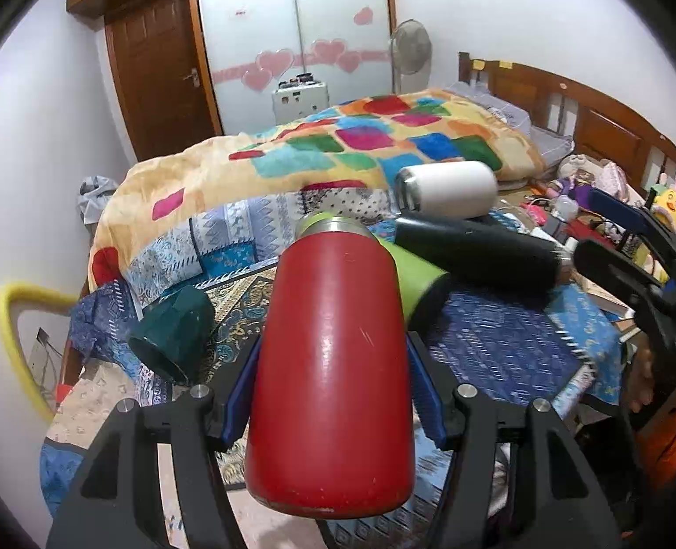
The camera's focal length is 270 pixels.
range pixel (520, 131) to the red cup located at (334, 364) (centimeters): 125.2
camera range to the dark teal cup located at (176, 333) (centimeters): 19.9
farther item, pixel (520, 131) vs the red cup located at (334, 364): pixel (520, 131)
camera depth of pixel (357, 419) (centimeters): 6.9
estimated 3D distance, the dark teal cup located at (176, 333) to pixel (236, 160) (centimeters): 48.8
